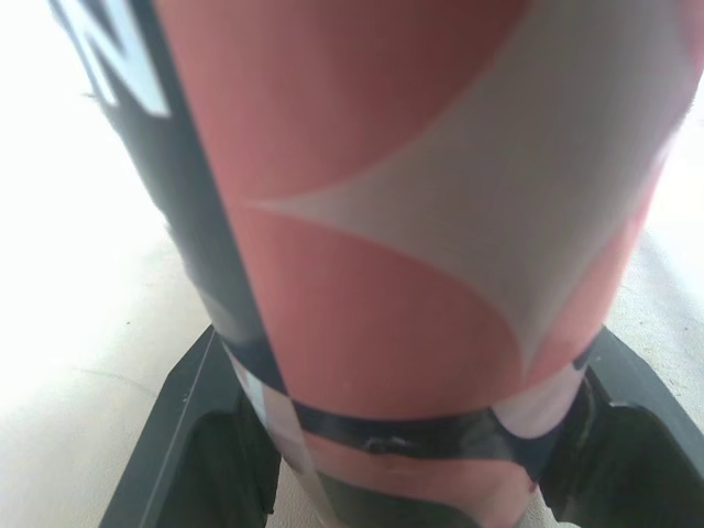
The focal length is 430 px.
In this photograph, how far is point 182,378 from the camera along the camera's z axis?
65 millimetres

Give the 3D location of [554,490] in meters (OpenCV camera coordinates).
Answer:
(0.032, 0.035, 0.067)

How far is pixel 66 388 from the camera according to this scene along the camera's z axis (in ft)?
0.367

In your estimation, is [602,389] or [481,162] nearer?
[481,162]

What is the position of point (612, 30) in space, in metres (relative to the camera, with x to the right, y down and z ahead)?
(0.022, -0.020, 0.037)

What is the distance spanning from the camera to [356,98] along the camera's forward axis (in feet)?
0.125

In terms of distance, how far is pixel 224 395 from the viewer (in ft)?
0.203

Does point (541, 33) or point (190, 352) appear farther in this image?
point (190, 352)

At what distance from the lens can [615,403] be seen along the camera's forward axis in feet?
0.199

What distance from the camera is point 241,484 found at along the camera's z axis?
65mm

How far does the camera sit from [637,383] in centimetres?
6.3

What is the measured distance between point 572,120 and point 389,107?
18mm

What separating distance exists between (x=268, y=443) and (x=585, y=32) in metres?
0.066

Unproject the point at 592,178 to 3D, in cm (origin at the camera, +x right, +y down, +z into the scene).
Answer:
(2.5, -0.9, 4.5)

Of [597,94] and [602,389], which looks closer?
[597,94]

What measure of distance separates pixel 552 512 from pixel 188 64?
8.3 cm

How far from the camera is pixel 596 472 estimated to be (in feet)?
0.207

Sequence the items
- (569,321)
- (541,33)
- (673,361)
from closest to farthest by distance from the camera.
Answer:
(541,33), (569,321), (673,361)

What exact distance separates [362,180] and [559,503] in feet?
0.201

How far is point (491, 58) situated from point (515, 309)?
0.028 metres

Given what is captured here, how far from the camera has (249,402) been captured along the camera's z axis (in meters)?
0.062

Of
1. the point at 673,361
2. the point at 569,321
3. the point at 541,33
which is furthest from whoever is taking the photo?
the point at 673,361
